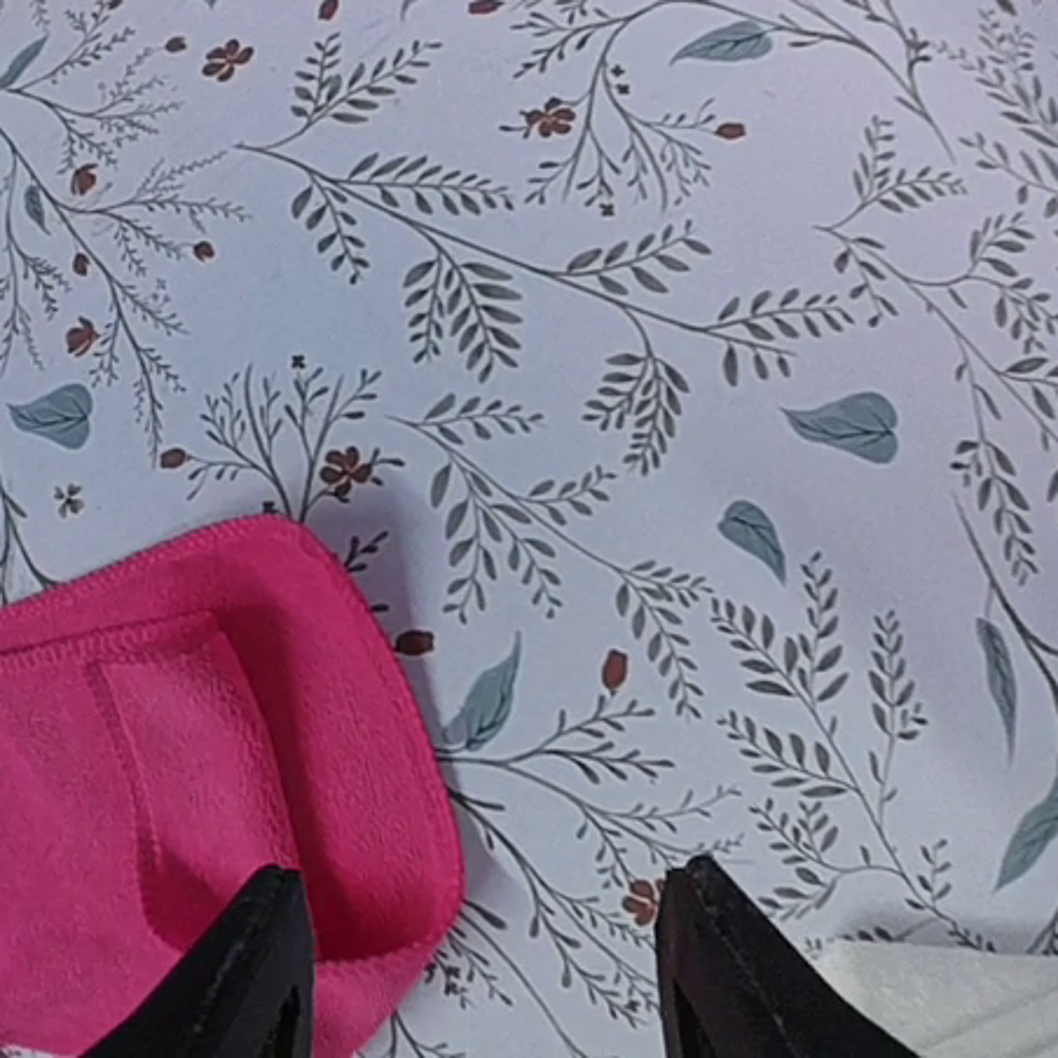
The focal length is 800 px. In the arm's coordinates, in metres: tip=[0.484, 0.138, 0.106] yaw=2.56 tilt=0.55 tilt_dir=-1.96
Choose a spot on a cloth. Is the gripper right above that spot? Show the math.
Cloth: at (951, 1000)
Spot straight below the gripper: (532, 740)
Offset right in the image ≈ 0.118 m
Offset up in the image ≈ -0.084 m
Image right, in the arm's axes = (cos(yaw), sin(yaw)) = (cos(2.56), sin(2.56)) = (-0.836, 0.549)
Image up, in the arm's axes = (-sin(yaw), cos(yaw)) = (-0.549, -0.836)
Move = offset right × image right + offset up × image up = 0.118 × (-0.836, 0.549) + (-0.084) × (-0.549, -0.836) = (-0.053, 0.135) m
Target = tip + move = (0.484, 0.138) + (-0.053, 0.135) = (0.431, 0.273) m
Length of the move = √((-0.053)² + 0.135²) = 0.145 m
Lined up (within 0.02 m)? 0.145 ≥ 0.02, so no
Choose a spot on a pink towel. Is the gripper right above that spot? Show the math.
Pink towel: at (19, 806)
Spot straight below the gripper: (532, 740)
Offset right in the image ≈ -0.157 m
Offset up in the image ≈ -0.029 m
Image right, in the arm's axes = (cos(yaw), sin(yaw)) = (cos(2.56), sin(2.56)) = (-0.836, 0.549)
Image up, in the arm's axes = (-sin(yaw), cos(yaw)) = (-0.549, -0.836)
Move = offset right × image right + offset up × image up = -0.157 × (-0.836, 0.549) + (-0.029) × (-0.549, -0.836) = (0.147, -0.062) m
Target = tip + move = (0.484, 0.138) + (0.147, -0.062) = (0.631, 0.076) m
Length of the move = √(0.147² + (-0.062)²) = 0.160 m
Lined up (within 0.02 m)? 0.160 ≥ 0.02, so no
